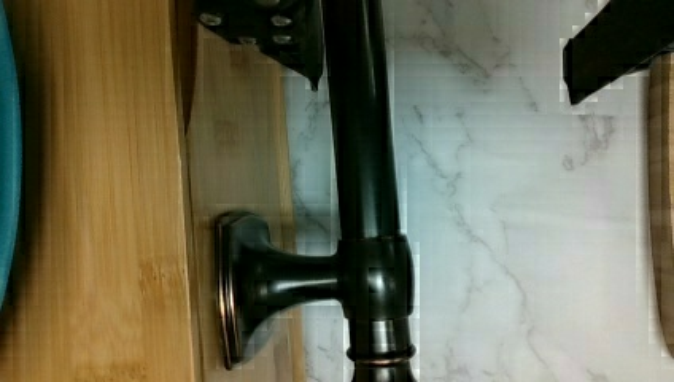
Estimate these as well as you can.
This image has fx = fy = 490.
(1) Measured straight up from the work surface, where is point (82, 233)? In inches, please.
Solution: 5.2 inches
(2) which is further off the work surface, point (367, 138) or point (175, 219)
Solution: Point (175, 219)
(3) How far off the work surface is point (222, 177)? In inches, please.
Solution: 3.8 inches
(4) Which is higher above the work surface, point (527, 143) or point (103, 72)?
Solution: Point (103, 72)
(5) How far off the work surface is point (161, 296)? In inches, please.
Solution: 5.2 inches
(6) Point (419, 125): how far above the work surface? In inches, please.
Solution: 0.0 inches
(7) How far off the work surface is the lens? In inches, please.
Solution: 10.1 inches
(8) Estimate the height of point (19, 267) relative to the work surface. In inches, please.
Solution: 5.2 inches
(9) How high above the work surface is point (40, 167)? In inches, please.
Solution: 5.2 inches
